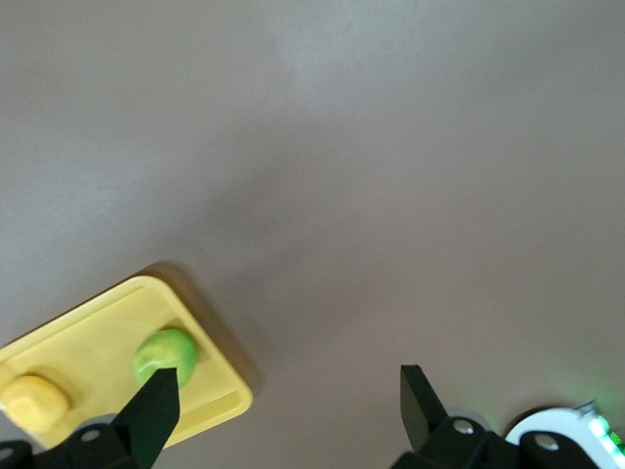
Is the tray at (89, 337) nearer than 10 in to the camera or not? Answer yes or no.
no
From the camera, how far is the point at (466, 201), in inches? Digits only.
19.2
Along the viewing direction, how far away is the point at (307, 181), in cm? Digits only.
47.4
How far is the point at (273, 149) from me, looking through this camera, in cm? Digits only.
46.0
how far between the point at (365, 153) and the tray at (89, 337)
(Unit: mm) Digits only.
467
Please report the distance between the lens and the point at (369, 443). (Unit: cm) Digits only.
64.4
